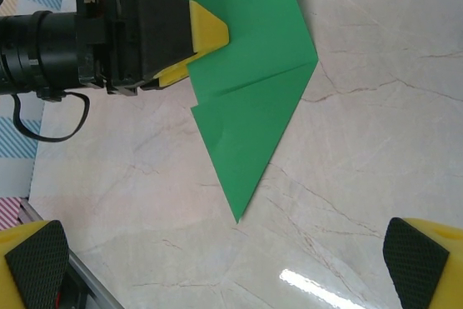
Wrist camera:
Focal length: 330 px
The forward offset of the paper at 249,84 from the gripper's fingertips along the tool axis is 6.5 inches.
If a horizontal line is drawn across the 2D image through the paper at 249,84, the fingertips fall below it.
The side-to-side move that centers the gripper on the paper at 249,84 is 0.8 inches right.
